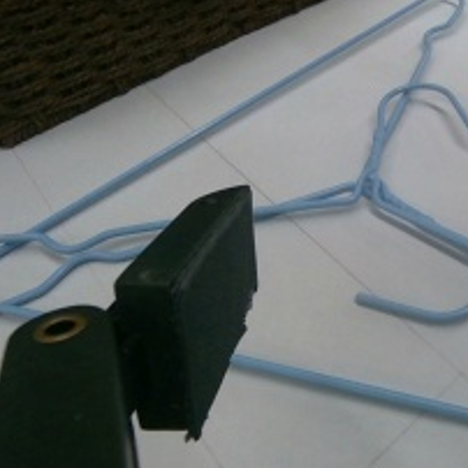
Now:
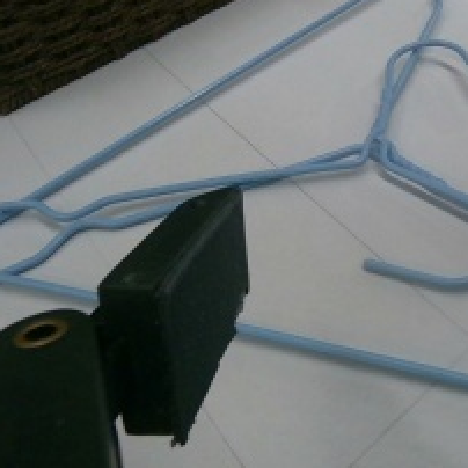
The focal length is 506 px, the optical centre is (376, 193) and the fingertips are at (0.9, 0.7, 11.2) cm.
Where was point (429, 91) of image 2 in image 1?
[419, 132]
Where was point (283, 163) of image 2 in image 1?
[279, 199]
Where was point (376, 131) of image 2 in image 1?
[368, 169]
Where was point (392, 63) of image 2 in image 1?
[384, 104]
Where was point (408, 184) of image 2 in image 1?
[399, 221]
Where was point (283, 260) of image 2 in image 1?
[279, 293]
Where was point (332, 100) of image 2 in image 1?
[326, 139]
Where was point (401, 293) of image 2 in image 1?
[391, 326]
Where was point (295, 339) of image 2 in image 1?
[290, 370]
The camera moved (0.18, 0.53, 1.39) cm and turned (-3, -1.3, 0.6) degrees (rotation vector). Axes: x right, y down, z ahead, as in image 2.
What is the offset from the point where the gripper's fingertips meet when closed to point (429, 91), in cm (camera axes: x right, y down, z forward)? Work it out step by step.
In image 1: (419, 132)
Lens distortion: small
Corrected for the turn = (419, 132) rotated by (3, 1.3, -0.6) degrees = (430, 104)
Shift in y = 104 − 91 = 13 px
Pixels from centre = 104 − 193 = -89 px
Depth = (focal length × move down − pixels from centre × move ahead) / shift = (506 × 0.53 − (-89) × 1.39) / 13 = (268.18 − (-123.71)) / 13 = 391.89 / 13 = 30.1 cm
Right of the camera = (x − centre x) × depth / focal length = (429 − 376) × 30.1 / 506 = 3.2 cm
Down from the camera = (y − centre y) × depth / focal length = (91 − 193) × 30.1 / 506 = -6.1 cm
Offset = (right, down, depth) − fingertips = (3.2, -6.1, 30.1) − (0.9, 0.7, 11.2) = (2.3, -6.8, 18.9) cm
Between the fingers? no
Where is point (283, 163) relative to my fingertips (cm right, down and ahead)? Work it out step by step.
In image 1: (279, 199)
Lens distortion: small, but the point shifts too little to triangulate reliably
Estimated depth ≈ 26.6 cm
Right of the camera = (x − centre x) × depth / focal length = (283 − 376) × 26.6 / 506 = -4.9 cm
Down from the camera = (y − centre y) × depth / focal length = (163 − 193) × 26.6 / 506 = -1.6 cm
Offset = (right, down, depth) − fingertips = (-4.9, -1.6, 26.6) − (0.9, 0.7, 11.2) = (-5.8, -2.3, 15.4) cm
Between the fingers? no
